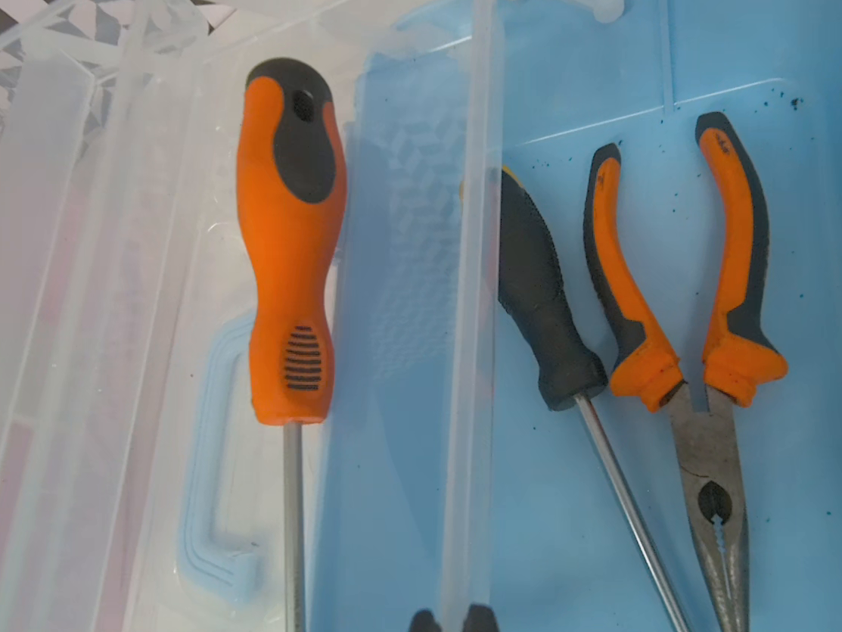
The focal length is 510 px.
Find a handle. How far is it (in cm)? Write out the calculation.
Location: (291, 154)
Endpoints: (291, 59), (291, 421)
Apparent span = 421 − 59 = 362 px
Actual span ≈ 9.5 cm
Distance from the camera = focal length × actual span ÷ apparent span = 510 × 9.5 ÷ 362 = 13.4 cm
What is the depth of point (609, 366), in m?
0.183
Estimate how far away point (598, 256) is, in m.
0.183
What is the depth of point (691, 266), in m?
0.179
